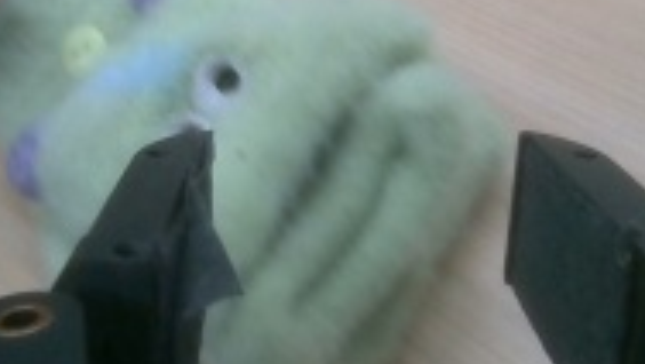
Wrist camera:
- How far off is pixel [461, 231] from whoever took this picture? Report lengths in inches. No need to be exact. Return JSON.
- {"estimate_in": 6}
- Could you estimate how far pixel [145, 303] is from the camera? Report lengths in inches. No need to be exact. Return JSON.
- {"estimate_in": 3}
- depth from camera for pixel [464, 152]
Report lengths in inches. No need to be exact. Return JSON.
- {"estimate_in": 6}
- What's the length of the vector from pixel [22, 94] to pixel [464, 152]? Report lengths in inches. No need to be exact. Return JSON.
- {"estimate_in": 4}
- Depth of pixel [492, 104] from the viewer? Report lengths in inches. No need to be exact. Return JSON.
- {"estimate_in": 7}
